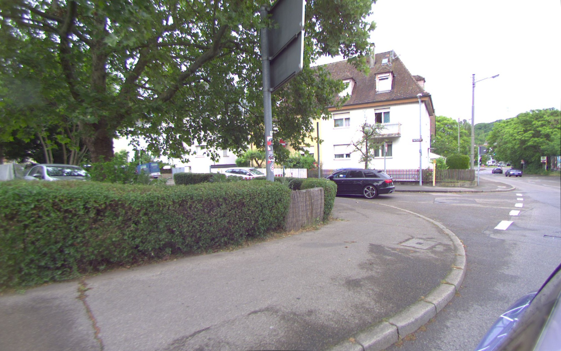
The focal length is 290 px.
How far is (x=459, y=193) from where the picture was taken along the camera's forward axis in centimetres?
1662

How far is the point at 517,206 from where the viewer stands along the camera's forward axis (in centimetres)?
1165

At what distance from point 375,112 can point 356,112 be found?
5.52 ft

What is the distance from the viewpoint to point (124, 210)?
381 cm

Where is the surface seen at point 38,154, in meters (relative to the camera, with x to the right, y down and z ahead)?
(-15.65, -1.10, 19.07)

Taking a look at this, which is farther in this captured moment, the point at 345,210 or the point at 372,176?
the point at 372,176

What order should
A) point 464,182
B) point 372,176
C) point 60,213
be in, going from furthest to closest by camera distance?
point 464,182
point 372,176
point 60,213

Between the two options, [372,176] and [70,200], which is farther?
[372,176]

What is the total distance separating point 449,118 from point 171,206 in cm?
7903

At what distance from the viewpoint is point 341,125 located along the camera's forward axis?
27.4 m

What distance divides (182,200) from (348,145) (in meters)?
24.5

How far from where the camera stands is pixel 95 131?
22.7 feet

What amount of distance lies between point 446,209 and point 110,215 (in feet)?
35.3

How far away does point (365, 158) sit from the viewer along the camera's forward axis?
23.8 m

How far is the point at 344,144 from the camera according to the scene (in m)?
27.2

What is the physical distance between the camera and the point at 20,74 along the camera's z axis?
5.46 m

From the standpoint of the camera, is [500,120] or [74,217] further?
[500,120]

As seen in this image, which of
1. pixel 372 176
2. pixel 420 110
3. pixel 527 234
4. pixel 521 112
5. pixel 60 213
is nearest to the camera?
pixel 60 213

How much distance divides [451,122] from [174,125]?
75.6 meters

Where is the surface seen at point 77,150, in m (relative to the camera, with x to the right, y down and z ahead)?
(-7.53, -0.79, 10.96)

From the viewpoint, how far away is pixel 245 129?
8.96 metres

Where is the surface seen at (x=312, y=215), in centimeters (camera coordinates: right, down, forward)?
(85, 100, 690)

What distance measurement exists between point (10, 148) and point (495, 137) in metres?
98.1
